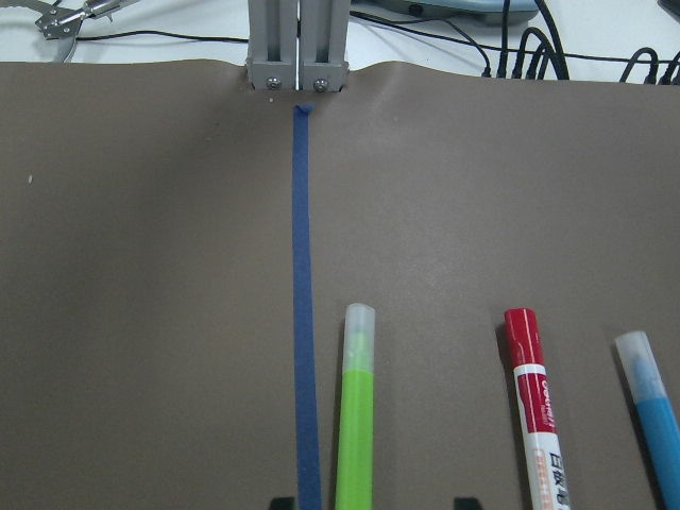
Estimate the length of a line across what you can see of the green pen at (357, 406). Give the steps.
Physical span ≈ 1.4 cm
Opposite edges: (341, 406), (372, 407)
Span in pixels = sqrt((372 - 341)^2 + (407 - 406)^2) = 31 px
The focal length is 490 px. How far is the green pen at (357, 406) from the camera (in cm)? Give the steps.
Depth = focal length * physical span / span in pixels = 490 * 1.4 / 31 = 22.1 cm
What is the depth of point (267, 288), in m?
0.269
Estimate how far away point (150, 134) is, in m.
0.323
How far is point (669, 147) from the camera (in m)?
0.361
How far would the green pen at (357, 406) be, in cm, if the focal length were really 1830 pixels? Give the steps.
Depth = focal length * physical span / span in pixels = 1830 * 1.4 / 31 = 82.6 cm
